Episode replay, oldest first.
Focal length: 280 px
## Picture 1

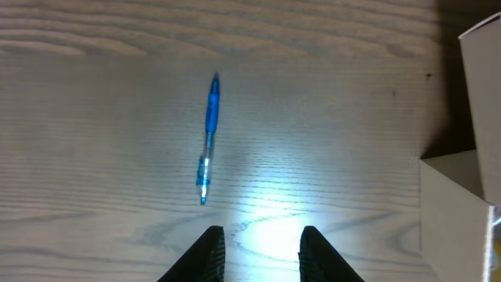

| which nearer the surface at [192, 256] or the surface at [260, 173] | The surface at [192, 256]. |
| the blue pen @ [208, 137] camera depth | 300mm. |
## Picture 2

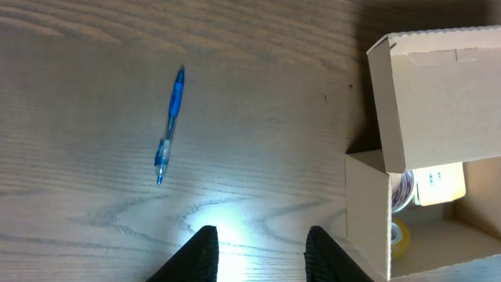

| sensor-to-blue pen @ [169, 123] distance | 343mm. |
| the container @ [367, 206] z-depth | 346mm. |
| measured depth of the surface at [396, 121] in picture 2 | 274mm. |
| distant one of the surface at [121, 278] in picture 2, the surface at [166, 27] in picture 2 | The surface at [121, 278] in picture 2. |
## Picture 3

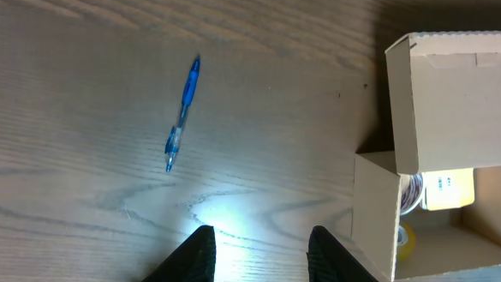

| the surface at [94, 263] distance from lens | 373mm. |
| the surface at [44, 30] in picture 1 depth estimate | 272mm. |
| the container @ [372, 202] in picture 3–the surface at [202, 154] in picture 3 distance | 226mm. |
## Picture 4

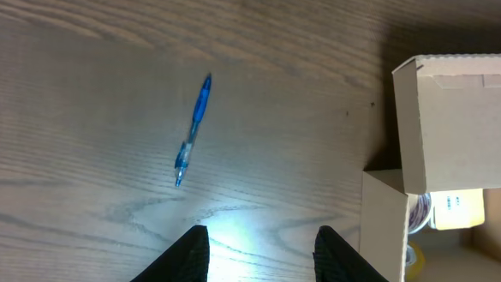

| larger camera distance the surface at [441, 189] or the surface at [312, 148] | The surface at [312, 148]. |
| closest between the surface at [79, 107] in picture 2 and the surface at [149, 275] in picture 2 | The surface at [79, 107] in picture 2. |
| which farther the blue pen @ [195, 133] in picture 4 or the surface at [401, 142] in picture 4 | The blue pen @ [195, 133] in picture 4. |
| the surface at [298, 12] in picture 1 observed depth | 266mm. |
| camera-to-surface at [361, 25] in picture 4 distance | 354mm. |
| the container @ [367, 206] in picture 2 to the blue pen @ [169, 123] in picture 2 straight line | 266mm. |
